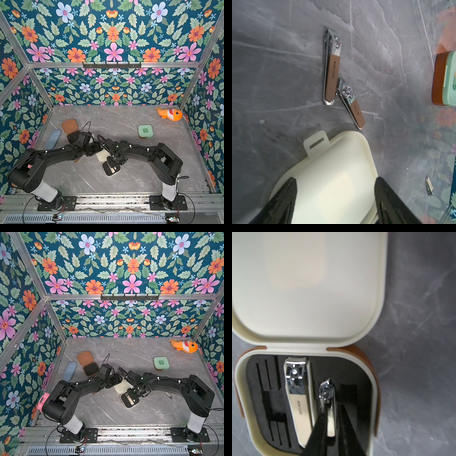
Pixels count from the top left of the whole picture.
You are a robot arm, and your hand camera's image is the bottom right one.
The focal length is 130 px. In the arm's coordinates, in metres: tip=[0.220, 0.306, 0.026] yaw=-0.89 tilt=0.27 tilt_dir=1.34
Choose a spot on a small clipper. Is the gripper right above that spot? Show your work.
Small clipper: at (327, 393)
Going straight down, the gripper lands at: (326, 414)
Gap right in the image: about 0.001 m
Gap up in the image: about 0.016 m
Image right, in the arm's axes = (cos(yaw), sin(yaw)) = (cos(-0.89), sin(-0.89)) = (0.629, -0.777)
Image up, in the arm's axes = (-sin(yaw), cos(yaw)) = (0.777, 0.629)
Move = gap right * image right + gap up * image up = 0.001 * (0.629, -0.777) + 0.016 * (0.777, 0.629) = (0.013, 0.009) m
Goal = tip + move = (0.220, 0.306) + (0.013, 0.009) = (0.233, 0.315) m
Length of the move = sqrt(0.013^2 + 0.009^2) = 0.016 m
Lined up (within 0.02 m)? 0.016 < 0.02, so yes
